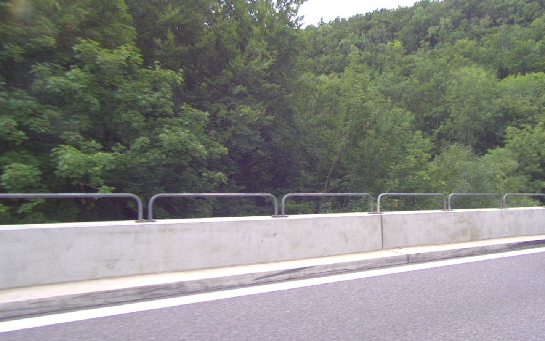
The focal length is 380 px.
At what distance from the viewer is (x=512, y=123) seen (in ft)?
172

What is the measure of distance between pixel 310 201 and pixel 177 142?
655cm

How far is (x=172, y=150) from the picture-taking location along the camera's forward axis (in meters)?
8.62

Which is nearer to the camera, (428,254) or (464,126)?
(428,254)

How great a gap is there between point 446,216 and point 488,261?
6.21 feet

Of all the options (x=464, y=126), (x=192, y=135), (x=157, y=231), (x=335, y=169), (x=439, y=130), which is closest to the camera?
(x=157, y=231)

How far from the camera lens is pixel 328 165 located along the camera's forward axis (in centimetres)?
1461

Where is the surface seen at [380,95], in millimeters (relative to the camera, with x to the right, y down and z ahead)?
(3743, -2512, 13174)

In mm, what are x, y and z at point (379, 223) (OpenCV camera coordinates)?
(2229, 1054, 7789)

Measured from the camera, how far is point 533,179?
4281 cm

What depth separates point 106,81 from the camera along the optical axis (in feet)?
33.6

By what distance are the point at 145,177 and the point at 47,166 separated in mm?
2142

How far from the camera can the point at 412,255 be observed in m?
7.31

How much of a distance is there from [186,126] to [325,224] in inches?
175

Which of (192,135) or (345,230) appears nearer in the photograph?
(345,230)

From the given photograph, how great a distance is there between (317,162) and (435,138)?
50853mm

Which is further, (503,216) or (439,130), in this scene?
(439,130)

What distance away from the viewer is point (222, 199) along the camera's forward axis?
15.2 m

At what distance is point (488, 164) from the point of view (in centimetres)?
1614

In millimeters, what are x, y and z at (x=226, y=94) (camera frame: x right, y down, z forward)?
(-1810, -2897, 14956)

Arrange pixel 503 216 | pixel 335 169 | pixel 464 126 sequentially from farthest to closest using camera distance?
pixel 464 126
pixel 335 169
pixel 503 216

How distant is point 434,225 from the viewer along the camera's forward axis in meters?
8.62

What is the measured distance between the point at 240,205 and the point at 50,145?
25.4 feet
